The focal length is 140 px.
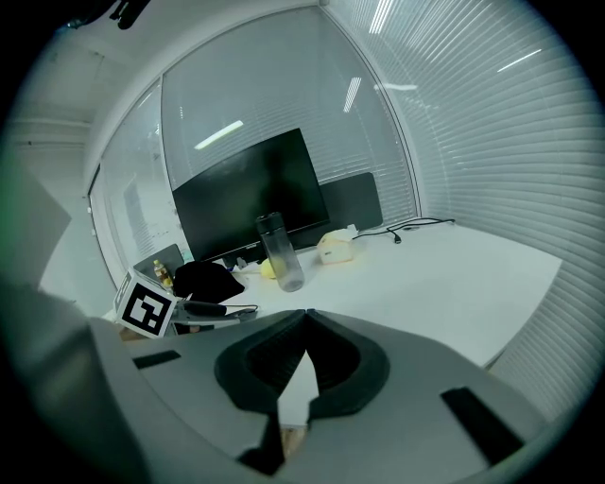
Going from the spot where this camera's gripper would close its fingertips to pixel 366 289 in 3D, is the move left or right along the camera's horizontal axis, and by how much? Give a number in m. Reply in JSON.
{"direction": "right", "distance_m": 0.131}

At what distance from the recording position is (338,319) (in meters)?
0.085

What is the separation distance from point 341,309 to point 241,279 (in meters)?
0.408

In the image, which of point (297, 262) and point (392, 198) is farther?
point (392, 198)

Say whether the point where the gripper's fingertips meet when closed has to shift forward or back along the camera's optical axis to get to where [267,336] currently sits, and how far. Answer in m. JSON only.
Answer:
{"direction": "back", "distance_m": 0.042}

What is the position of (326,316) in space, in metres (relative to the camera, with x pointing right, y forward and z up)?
(0.015, 0.091, -0.052)

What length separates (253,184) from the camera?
18.72 inches

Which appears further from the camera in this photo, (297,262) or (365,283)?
(297,262)

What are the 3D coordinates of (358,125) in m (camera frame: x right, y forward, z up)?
(0.241, 0.523, 0.519)

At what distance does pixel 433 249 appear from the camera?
0.990 feet

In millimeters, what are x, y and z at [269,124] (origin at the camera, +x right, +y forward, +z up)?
(-164, 547, 536)

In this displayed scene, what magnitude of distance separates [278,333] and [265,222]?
263 millimetres

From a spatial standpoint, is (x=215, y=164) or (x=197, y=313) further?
(x=215, y=164)

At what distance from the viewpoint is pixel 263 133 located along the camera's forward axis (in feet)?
1.840

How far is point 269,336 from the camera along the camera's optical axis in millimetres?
65

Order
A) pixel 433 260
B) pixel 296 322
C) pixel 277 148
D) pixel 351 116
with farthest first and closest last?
pixel 351 116
pixel 277 148
pixel 433 260
pixel 296 322

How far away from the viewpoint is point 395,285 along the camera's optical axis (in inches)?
9.83

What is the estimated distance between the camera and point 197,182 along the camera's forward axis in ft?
1.566

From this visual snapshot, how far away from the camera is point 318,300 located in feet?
0.954

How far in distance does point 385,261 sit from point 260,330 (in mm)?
361

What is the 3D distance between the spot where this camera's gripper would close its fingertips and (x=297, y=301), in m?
0.221

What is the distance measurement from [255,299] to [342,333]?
35.4 centimetres

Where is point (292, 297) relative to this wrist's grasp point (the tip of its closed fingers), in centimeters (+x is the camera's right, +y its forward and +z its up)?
(-2.4, 22.3, -8.4)

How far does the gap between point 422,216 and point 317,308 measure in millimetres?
679

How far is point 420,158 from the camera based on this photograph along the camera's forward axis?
1.595ft

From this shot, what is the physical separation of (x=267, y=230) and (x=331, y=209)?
0.345 metres

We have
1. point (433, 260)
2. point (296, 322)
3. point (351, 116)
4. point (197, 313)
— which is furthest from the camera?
point (351, 116)
